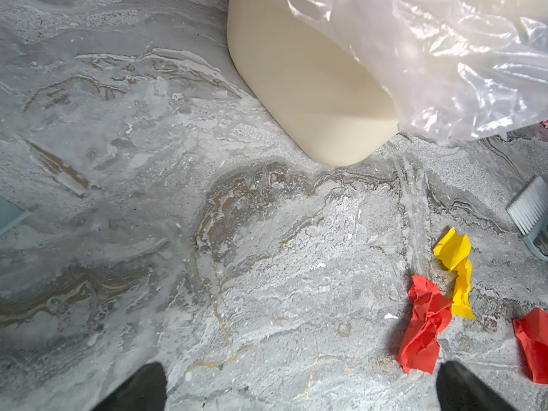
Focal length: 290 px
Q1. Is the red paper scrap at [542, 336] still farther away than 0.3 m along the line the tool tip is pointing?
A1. no

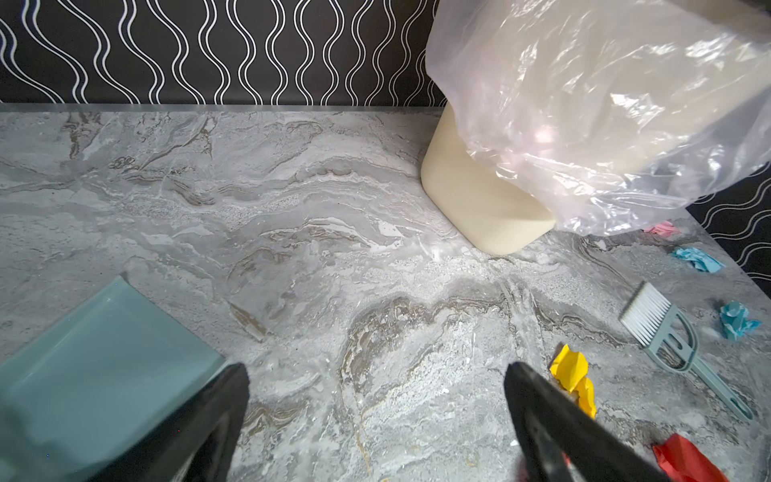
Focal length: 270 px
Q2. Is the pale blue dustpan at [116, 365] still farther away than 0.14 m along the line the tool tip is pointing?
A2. no

